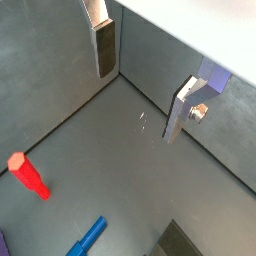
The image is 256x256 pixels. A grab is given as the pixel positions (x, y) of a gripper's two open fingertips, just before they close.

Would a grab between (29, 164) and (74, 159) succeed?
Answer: No

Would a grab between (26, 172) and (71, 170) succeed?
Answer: No

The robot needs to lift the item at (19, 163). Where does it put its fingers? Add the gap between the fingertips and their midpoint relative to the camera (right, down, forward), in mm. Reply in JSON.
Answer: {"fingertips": [[14, 189], [39, 159]], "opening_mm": 45, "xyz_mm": [-148, 51, 235]}

